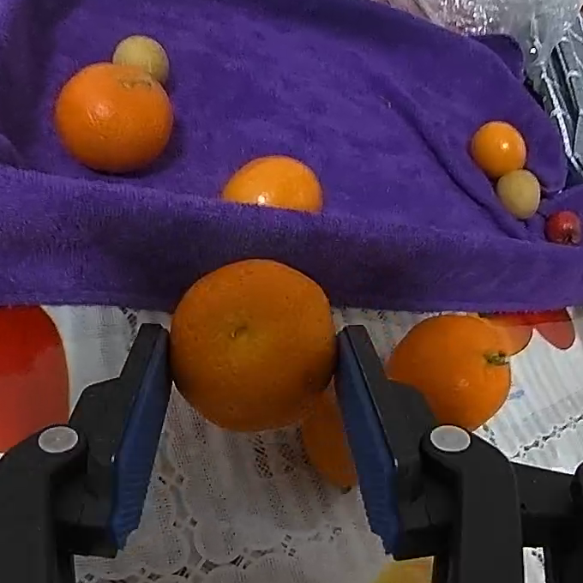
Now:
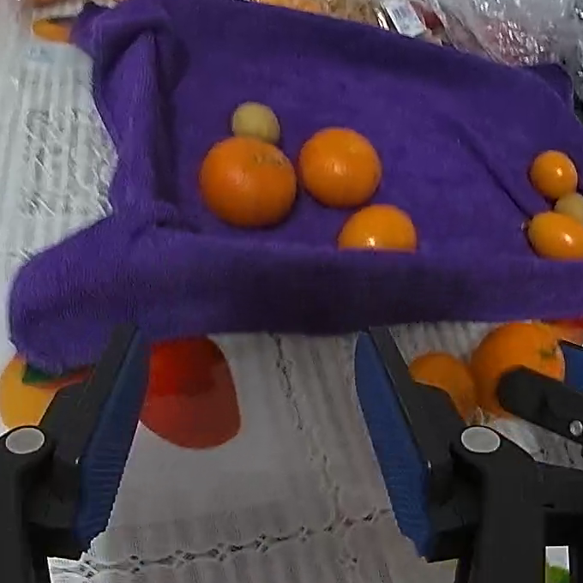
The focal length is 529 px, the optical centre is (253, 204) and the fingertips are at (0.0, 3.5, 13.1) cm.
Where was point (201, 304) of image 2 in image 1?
[33, 263]
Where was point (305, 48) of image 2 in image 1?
out of view
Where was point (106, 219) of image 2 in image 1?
out of view
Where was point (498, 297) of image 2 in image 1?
[426, 278]
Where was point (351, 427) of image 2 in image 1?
[223, 439]
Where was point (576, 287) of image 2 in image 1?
[523, 274]
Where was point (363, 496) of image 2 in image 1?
[230, 533]
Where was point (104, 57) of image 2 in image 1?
out of view
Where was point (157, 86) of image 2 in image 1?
[30, 11]
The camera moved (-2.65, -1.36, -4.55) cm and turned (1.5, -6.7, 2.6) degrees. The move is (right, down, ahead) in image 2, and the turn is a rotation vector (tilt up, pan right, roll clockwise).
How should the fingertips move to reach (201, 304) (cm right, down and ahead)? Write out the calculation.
Same point in image 1: (33, 263)
Lens distortion: too large to triangulate
Depth by eye: about 18.6 cm
Right of the camera = (x - centre x) * depth / focal length = (201 - 253) * 18.6 / 529 = -1.8 cm
Down from the camera = (y - centre y) * depth / focal length = (304 - 204) * 18.6 / 529 = 3.5 cm
Offset = (right, down, depth) - fingertips = (-1.8, 3.5, 18.6) - (0.0, 3.5, 13.1) = (-1.8, 0.0, 5.5) cm
Is that point where the fingertips would close? no
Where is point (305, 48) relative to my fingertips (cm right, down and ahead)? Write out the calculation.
Same point in image 1: out of view, so can't triangulate
Depth by eye: about 34.7 cm
Right of the camera: about 3.6 cm
Down from the camera: about -10.6 cm
Offset = (right, down, depth) - fingertips = (3.6, -10.6, 34.7) - (0.0, 3.5, 13.1) = (3.6, -14.1, 21.6) cm
Is that point where the fingertips would close? no
